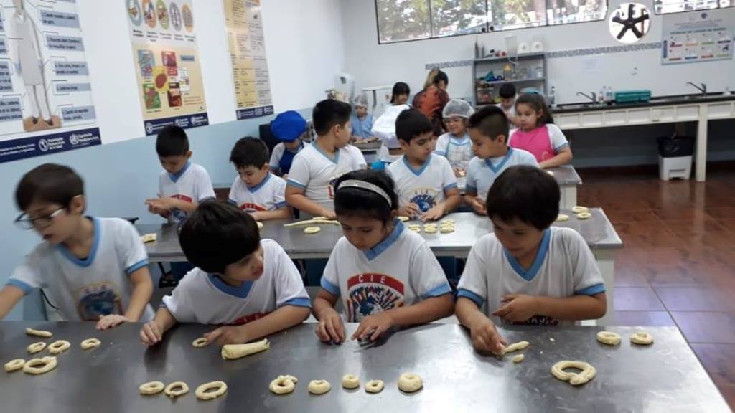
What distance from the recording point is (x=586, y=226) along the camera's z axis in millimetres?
2273

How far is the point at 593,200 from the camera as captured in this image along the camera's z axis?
6016mm

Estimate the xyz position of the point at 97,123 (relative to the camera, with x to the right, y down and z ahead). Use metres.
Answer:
(-1.59, -0.49, 3.10)

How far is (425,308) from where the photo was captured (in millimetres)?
1491

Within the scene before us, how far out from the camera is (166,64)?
12.3ft

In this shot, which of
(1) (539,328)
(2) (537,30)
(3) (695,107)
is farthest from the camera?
(2) (537,30)

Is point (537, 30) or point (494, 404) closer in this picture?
point (494, 404)

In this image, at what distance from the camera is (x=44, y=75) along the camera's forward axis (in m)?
2.74

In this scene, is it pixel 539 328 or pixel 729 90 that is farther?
pixel 729 90

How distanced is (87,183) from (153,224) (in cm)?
41

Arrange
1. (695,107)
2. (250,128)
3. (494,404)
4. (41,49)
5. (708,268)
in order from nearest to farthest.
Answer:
(494,404), (41,49), (708,268), (250,128), (695,107)

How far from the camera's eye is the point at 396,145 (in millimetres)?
5242

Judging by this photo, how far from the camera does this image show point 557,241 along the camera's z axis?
4.79 feet

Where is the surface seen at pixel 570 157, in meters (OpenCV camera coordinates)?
(1.42, -0.34, 3.67)

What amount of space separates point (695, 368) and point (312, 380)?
80cm

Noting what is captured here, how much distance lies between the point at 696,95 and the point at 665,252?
3.97 meters

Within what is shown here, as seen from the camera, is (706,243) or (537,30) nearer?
(706,243)

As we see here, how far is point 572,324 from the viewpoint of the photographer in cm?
151

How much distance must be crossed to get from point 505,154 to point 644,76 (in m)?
5.63

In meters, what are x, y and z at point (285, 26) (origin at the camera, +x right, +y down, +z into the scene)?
(-0.93, -2.04, 5.92)

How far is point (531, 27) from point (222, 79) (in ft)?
15.8

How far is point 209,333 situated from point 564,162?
2.89 metres

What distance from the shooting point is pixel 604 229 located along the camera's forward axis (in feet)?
7.28
